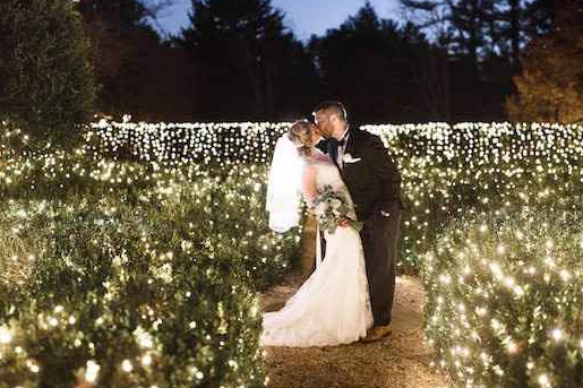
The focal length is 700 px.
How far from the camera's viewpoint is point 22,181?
1222 centimetres

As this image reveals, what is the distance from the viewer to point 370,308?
6.22 meters

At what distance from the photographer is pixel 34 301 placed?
3.59 metres

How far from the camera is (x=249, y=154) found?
2355cm

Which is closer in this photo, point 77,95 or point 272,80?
point 77,95

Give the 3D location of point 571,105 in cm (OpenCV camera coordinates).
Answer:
(1021, -323, 2565)

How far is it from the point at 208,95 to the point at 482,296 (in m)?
39.2

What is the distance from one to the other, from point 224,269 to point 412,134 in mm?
17521

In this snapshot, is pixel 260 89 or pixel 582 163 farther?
pixel 260 89

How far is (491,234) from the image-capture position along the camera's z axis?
545 cm

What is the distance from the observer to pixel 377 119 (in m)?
40.5

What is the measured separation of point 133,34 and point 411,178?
26.3m

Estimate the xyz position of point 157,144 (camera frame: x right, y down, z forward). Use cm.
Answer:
(-440, -164, 2305)

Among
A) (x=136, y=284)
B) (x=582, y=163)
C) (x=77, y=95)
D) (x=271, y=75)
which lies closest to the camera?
(x=136, y=284)

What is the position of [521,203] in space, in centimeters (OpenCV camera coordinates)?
(315, 12, 966)

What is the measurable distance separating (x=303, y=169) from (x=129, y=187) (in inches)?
319

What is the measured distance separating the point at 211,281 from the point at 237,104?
38715mm

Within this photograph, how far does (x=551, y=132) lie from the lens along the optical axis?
65.9 ft

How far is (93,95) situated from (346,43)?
31.3m

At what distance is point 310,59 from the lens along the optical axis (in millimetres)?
44358

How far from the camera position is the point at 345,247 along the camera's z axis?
19.9ft

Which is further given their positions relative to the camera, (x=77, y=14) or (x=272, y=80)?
(x=272, y=80)

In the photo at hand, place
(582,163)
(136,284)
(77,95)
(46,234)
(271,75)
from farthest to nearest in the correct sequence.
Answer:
(271,75)
(582,163)
(77,95)
(46,234)
(136,284)
